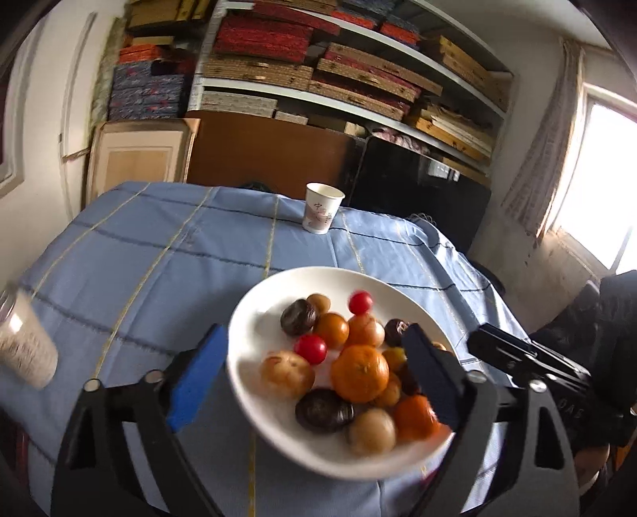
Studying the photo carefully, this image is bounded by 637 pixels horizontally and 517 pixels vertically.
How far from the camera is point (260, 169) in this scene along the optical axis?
3.819 feet

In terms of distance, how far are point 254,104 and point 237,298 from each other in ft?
3.80

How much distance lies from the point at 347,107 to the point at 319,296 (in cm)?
117.8

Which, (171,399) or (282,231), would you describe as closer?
(171,399)

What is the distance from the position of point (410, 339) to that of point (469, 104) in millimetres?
1977

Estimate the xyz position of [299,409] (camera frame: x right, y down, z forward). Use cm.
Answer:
(-1.2, 11.6, 16.8)

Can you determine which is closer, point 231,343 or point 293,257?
point 231,343

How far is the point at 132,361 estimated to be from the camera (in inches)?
6.73

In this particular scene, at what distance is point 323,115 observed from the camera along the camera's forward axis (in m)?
1.18

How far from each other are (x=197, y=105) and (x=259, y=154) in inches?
17.79

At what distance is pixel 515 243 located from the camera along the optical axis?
3.862 ft

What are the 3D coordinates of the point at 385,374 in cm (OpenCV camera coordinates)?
(5.6, 8.8, 17.4)

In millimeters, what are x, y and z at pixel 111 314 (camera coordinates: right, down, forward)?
(-227, 58, 198)

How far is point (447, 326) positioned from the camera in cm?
34.4

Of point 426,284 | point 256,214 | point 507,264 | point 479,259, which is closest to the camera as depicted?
point 426,284

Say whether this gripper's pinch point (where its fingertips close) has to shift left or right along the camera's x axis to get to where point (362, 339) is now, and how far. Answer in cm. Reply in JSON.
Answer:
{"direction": "right", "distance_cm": 4.9}

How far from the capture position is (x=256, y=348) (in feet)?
0.72

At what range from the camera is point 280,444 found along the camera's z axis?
13.0 cm

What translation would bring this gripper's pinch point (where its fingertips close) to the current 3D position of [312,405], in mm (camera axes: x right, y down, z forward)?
(-2, 78, 40)

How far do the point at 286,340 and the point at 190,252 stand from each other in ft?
0.65

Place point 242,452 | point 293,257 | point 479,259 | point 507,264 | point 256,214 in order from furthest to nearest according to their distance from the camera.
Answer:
point 479,259, point 507,264, point 256,214, point 293,257, point 242,452

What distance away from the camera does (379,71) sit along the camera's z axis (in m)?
0.98

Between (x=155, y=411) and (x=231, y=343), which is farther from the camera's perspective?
(x=231, y=343)

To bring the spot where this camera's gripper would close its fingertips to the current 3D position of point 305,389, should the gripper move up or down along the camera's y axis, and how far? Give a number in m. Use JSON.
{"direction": "down", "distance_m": 0.069}

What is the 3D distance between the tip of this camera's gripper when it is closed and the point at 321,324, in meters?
0.11

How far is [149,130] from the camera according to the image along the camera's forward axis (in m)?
0.90

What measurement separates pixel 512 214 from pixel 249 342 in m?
1.66
